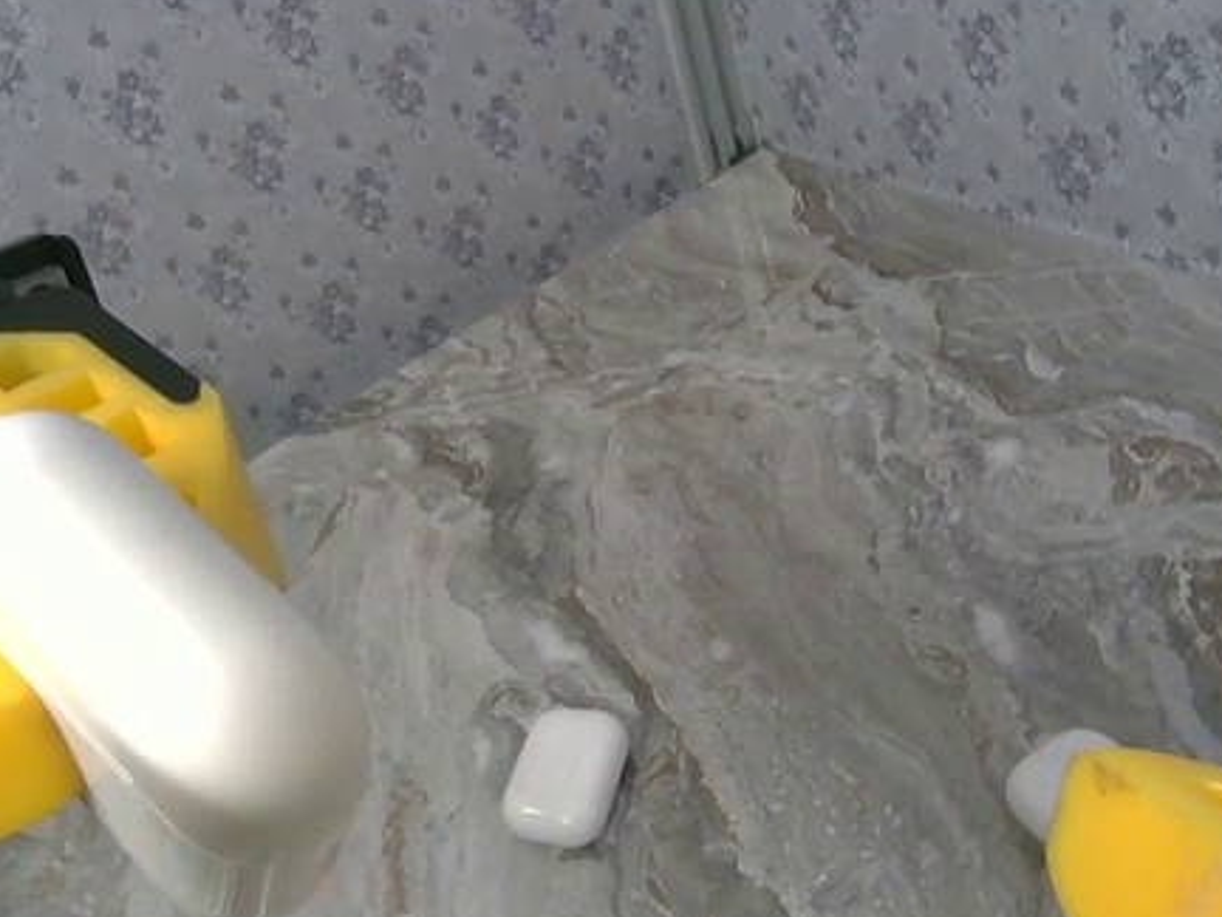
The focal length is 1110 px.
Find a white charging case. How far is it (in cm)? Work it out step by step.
Location: (207, 711)
Opposite edges: (60, 726), (252, 572)
Apparent size = √((252 - 60)² + (726 - 572)²) = 246 px
Actual size ≈ 2.5 cm
Distance = focal length × actual size / apparent size = 1110 × 2.5 / 246 = 11.3 cm
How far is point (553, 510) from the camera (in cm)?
60.5
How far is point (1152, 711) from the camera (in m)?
0.404
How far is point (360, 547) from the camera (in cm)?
63.4
